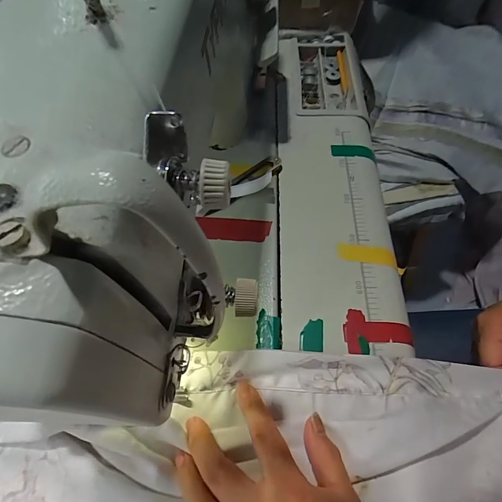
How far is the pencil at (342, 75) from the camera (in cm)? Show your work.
Edge pixels: (339, 49), (346, 95)
Actual size parallel to the image plane ≈ 6.3 cm
Apparent size = √((346 − 339)² + (95 − 49)²) = 47 px
Focal length ≈ 340 px
Distance = focal length × actual size / apparent size = 340 × 6.3 / 47 = 45.6 cm
